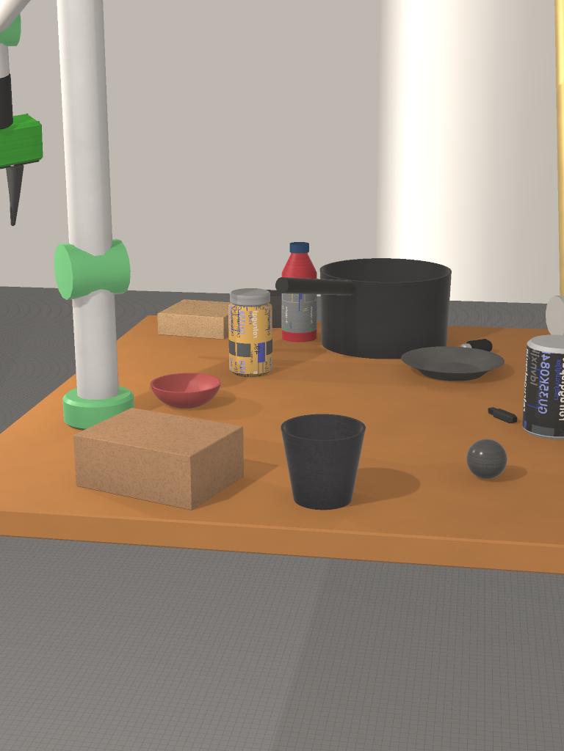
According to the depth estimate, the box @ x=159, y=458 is 114 cm from the camera.
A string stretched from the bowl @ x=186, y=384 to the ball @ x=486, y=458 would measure 47 cm.
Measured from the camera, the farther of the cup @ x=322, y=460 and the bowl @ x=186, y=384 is the bowl.
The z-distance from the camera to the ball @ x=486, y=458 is 120 cm.
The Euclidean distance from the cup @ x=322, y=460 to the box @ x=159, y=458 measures 16 cm.
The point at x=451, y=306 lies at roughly 589 cm from the camera.
